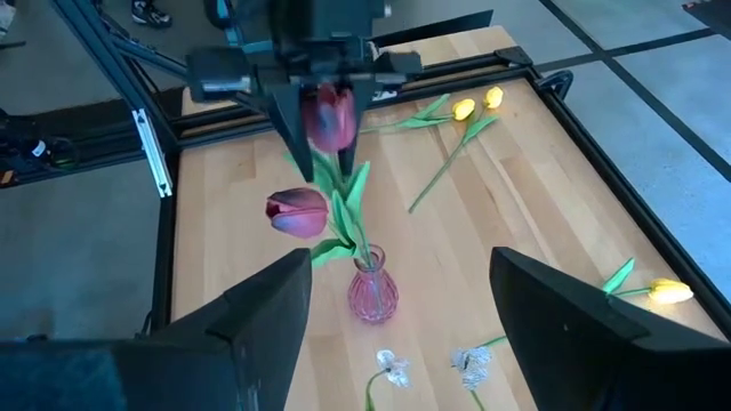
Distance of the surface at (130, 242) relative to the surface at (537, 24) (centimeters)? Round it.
Best guess: 264 cm.
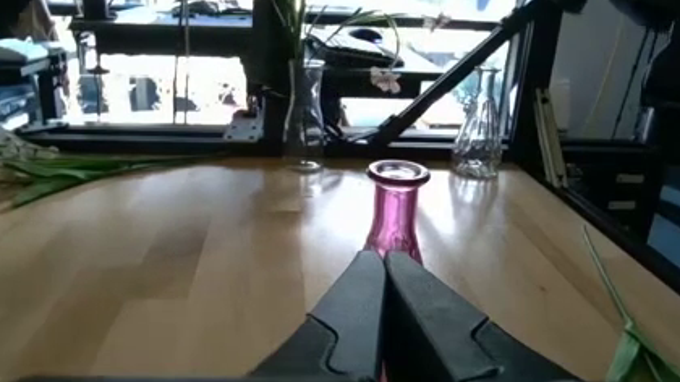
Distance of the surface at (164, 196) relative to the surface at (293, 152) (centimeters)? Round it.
Best guess: 20 cm.
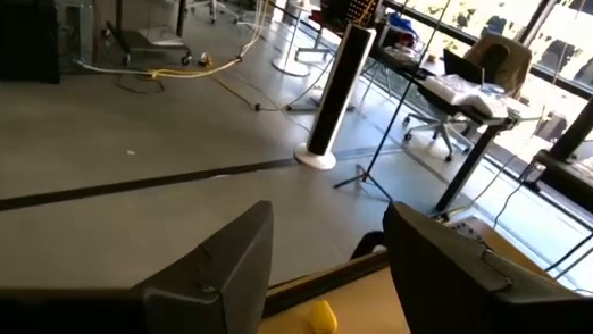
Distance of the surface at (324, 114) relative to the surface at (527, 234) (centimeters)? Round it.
Best guess: 169 cm.
